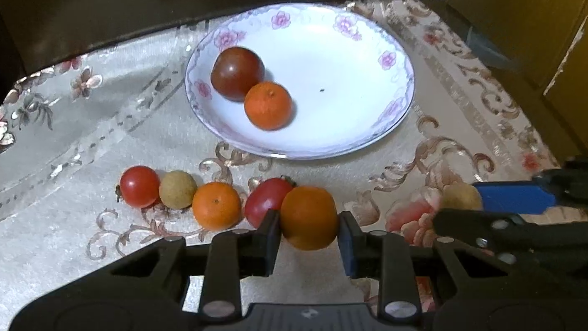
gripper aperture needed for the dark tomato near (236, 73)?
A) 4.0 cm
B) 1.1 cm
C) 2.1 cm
A) 4.0 cm
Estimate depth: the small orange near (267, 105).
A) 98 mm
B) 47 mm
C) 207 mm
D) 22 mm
C) 207 mm
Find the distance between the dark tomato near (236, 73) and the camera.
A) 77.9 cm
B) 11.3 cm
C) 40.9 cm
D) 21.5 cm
D) 21.5 cm
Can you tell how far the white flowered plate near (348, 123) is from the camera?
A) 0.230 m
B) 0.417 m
A) 0.230 m
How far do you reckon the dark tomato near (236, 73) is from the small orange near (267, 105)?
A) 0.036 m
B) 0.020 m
A) 0.036 m
